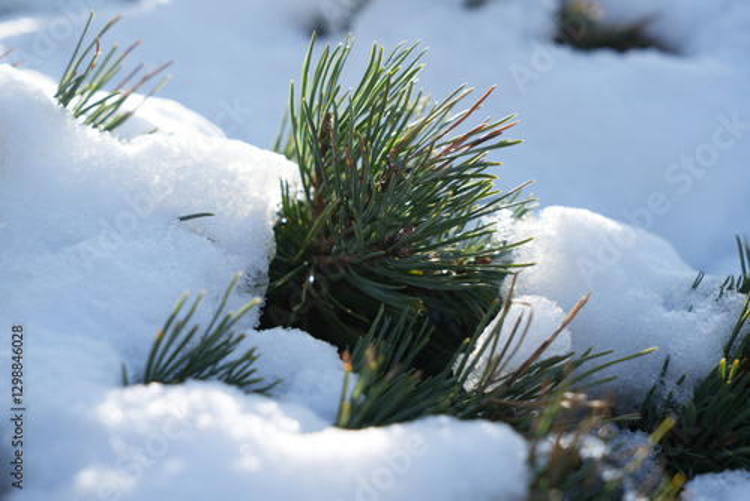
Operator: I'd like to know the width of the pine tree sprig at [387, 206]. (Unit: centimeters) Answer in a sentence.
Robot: To fit around the pine tree sprig at [387, 206], the fingers should spread 12.1 cm.
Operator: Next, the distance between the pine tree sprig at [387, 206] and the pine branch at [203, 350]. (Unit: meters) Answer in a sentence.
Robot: The segment joining the pine tree sprig at [387, 206] and the pine branch at [203, 350] has a length of 0.117 m.
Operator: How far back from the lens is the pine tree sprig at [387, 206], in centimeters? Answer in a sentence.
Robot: The estimated depth of the pine tree sprig at [387, 206] from the camera is 38.1 cm.
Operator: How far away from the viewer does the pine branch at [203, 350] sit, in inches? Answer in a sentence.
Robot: The distance between the lens and the pine branch at [203, 350] is 12.0 in.
